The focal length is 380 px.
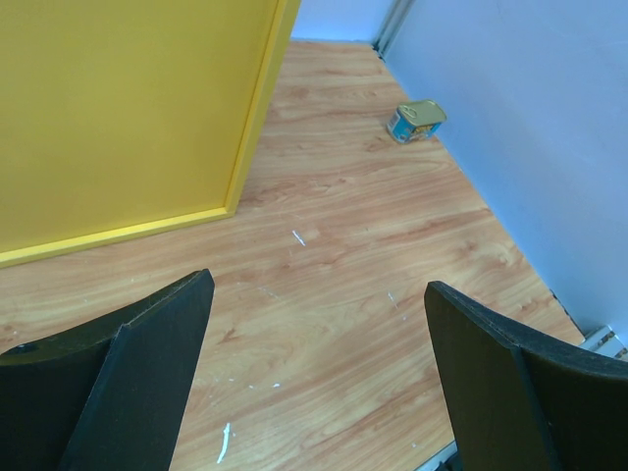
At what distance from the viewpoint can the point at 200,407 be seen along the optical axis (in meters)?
0.360

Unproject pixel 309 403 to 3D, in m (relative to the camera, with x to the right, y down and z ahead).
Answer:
(-0.011, 0.171, 0.397)

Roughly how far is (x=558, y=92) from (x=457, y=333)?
2.148ft

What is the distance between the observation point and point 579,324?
66.1cm

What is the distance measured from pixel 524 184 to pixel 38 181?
70.9cm

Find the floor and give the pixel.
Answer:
(319, 286)

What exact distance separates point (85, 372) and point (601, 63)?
72.3 centimetres

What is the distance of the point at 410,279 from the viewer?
20.97 inches

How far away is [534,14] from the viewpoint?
0.613m

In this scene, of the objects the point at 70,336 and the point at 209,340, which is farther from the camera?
the point at 209,340

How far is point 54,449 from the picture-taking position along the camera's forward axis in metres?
0.066

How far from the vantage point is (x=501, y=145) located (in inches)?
27.78

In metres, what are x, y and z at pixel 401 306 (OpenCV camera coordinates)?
(0.107, 0.089, 0.502)

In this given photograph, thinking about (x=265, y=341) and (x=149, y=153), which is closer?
(x=149, y=153)

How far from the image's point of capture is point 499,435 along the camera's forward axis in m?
0.087

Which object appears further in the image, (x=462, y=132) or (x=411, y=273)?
(x=462, y=132)

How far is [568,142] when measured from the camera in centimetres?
61.2

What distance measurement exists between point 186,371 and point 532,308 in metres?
0.598
